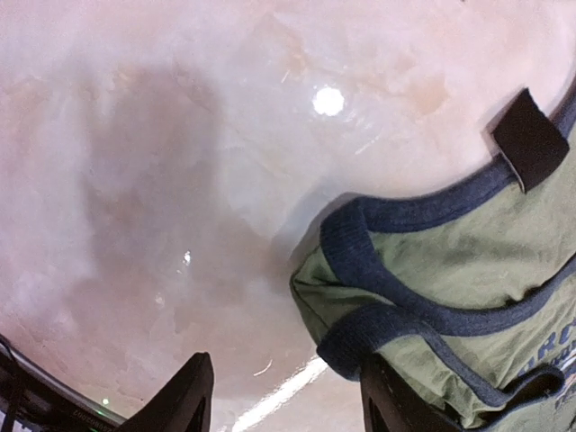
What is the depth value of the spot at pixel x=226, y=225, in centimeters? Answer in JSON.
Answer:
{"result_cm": 11.2}
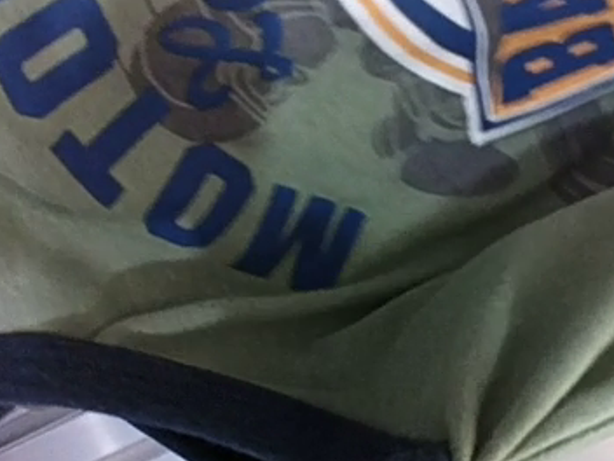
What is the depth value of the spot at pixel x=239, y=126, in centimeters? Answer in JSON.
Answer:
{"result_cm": 13.4}
